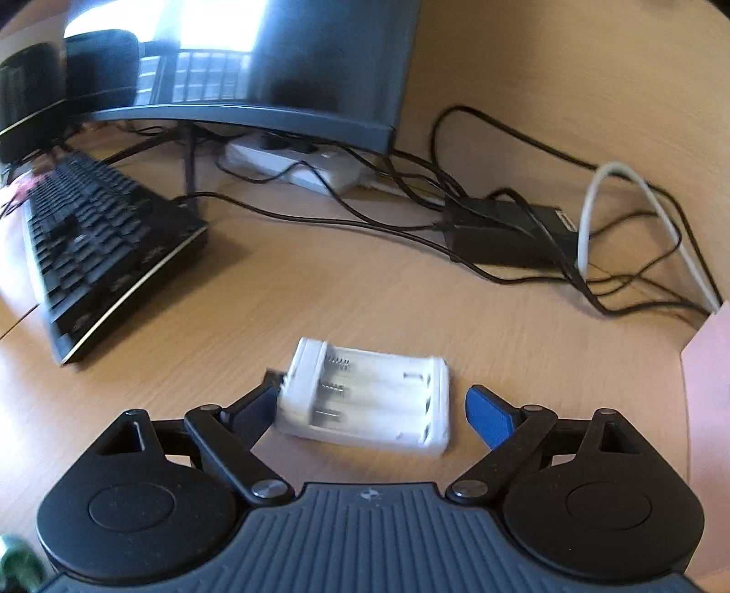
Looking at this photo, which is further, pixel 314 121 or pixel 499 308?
pixel 499 308

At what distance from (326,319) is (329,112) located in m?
0.140

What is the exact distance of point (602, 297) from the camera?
25.6cm

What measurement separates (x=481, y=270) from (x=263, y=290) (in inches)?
6.60

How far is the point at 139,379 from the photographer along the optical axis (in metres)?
0.174

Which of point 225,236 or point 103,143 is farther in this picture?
point 103,143

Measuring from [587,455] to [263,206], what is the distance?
0.333 metres

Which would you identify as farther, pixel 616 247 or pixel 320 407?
pixel 616 247

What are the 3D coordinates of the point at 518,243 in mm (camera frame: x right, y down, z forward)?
(123, -53, 262)

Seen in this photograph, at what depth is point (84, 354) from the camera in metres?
0.177

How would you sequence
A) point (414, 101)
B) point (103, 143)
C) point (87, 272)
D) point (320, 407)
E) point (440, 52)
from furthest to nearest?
1. point (103, 143)
2. point (414, 101)
3. point (440, 52)
4. point (87, 272)
5. point (320, 407)

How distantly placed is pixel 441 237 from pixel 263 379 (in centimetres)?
19.8

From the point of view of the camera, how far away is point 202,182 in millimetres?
357

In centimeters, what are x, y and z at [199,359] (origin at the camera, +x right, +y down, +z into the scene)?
(-10.5, 3.2, 19.0)

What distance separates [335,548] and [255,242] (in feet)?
0.880

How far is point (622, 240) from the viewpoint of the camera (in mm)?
270

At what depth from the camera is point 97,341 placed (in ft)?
0.614

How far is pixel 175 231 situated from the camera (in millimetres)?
214

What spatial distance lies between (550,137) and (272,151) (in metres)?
0.307

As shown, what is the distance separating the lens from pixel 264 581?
0.034 m

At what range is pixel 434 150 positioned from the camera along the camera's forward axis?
0.332 metres

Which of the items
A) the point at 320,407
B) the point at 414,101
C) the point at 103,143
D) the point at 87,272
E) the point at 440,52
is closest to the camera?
the point at 320,407

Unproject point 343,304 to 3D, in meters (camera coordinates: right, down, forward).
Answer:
(-0.018, -0.002, 0.233)
